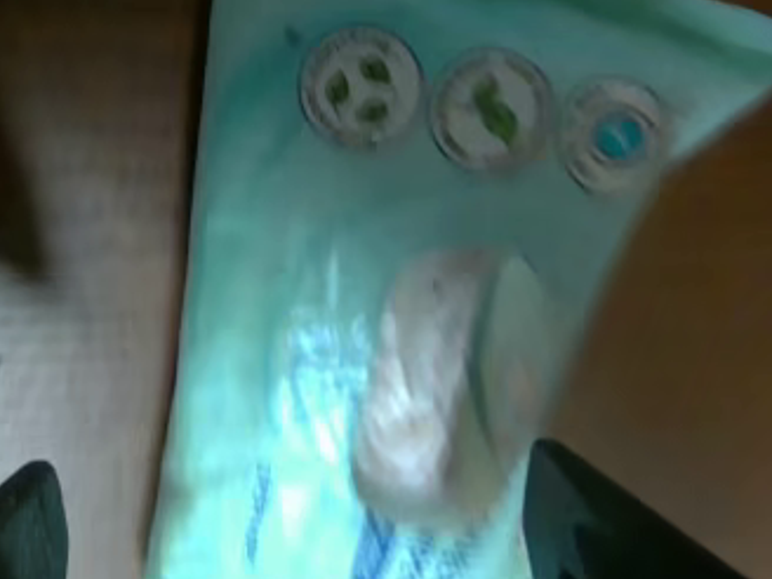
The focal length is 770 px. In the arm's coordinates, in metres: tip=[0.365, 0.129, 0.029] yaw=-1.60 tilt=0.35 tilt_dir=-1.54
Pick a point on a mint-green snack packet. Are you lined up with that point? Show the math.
Mint-green snack packet: pixel (467, 81)
Spot straight below the gripper: (211, 392)
Gap right in the image: about 0.037 m
Gap up in the image: about 0.048 m
Image right, in the arm's axes = (cos(yaw), sin(yaw)) = (cos(-1.60), sin(-1.60)) = (-0.029, -1.000)
Image up, in the arm's axes = (-sin(yaw), cos(yaw)) = (1.000, -0.029)
Move = gap right * image right + gap up * image up = 0.037 * (-0.029, -1.000) + 0.048 * (1.000, -0.029) = (0.047, -0.038) m
New position = tip + move = (0.365, 0.129) + (0.047, -0.038) = (0.412, 0.091) m
Length of the move = sqrt(0.047^2 + (-0.038)^2) = 0.060 m
Lined up (within 0.02 m)? 0.060 >= 0.02, so no
